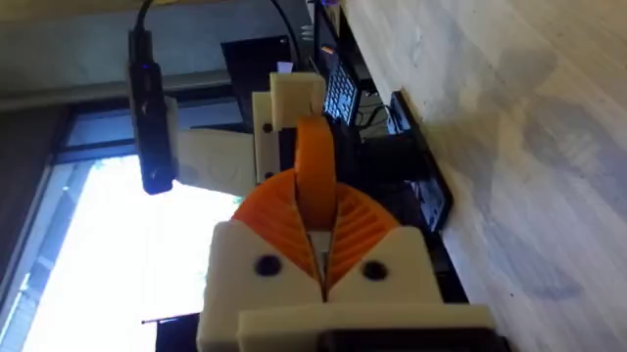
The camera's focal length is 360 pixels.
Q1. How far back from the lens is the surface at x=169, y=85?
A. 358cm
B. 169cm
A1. A

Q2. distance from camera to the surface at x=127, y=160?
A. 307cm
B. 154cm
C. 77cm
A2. A

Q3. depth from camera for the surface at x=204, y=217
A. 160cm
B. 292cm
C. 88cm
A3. B

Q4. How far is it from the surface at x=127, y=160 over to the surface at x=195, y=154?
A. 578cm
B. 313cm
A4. B

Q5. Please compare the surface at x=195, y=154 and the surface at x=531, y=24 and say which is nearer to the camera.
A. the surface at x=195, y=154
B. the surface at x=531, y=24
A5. B

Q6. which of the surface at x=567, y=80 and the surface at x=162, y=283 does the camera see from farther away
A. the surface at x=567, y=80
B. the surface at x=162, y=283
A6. B

